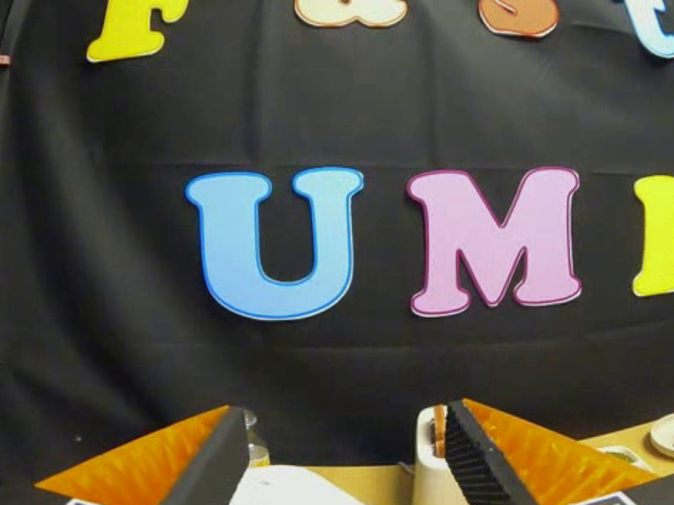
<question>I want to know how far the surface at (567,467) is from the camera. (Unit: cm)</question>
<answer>9.5 cm</answer>
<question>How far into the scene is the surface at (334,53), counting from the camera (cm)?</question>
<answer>81.5 cm</answer>
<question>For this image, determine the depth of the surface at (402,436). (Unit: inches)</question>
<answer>33.3 in</answer>
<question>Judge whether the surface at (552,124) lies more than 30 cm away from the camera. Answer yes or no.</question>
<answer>yes</answer>
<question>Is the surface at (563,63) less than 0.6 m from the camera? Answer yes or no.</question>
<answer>no</answer>
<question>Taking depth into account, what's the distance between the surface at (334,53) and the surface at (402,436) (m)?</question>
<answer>0.878 m</answer>
